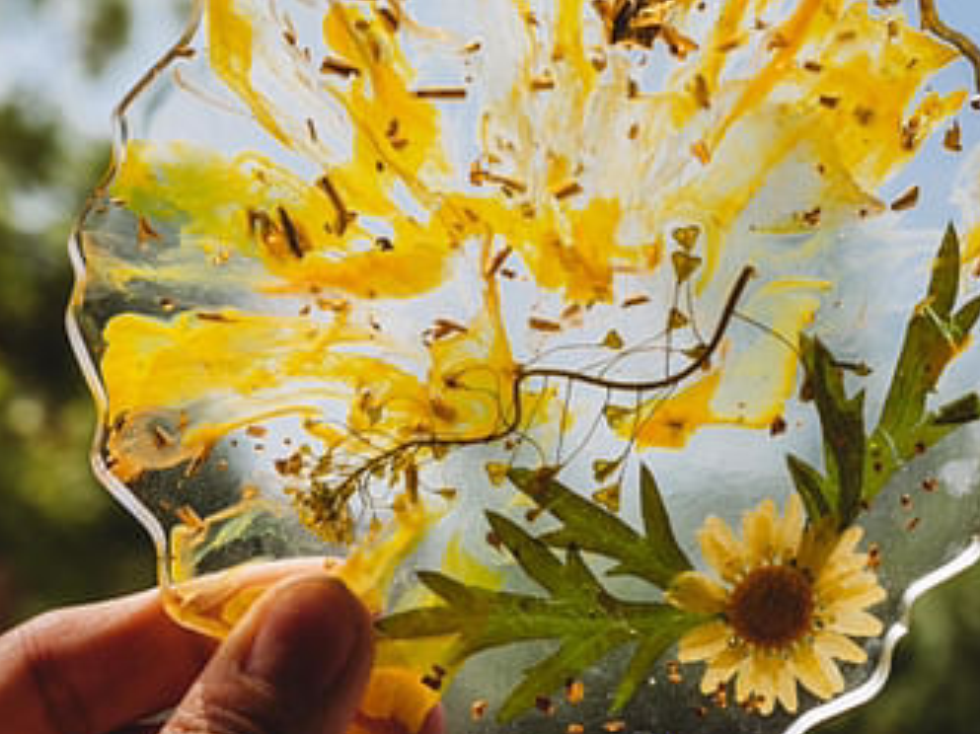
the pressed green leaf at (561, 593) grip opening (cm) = 3
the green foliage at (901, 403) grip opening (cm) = 2
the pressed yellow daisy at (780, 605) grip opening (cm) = 2
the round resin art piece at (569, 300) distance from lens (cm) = 21
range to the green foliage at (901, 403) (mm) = 216
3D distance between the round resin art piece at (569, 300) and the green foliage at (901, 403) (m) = 0.04
